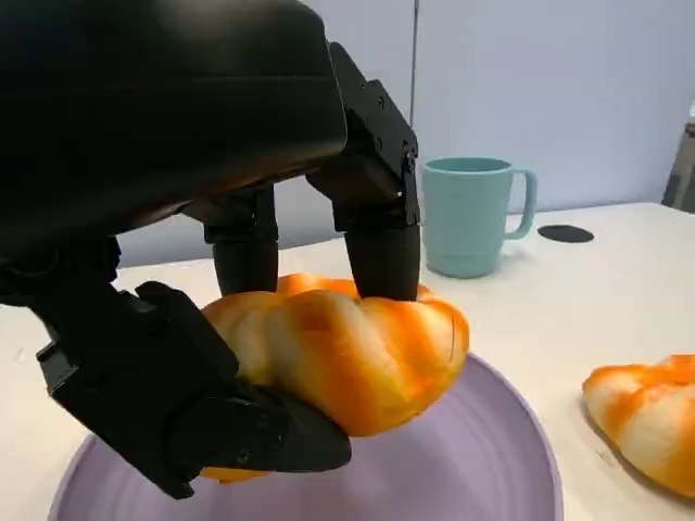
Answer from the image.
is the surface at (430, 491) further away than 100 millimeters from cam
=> yep
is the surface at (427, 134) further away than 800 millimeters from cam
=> nope
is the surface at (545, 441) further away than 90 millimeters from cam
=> yep
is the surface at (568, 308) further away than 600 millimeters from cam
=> nope
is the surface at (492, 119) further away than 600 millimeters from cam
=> nope
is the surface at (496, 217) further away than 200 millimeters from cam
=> yep
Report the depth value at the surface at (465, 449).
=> 185 millimeters
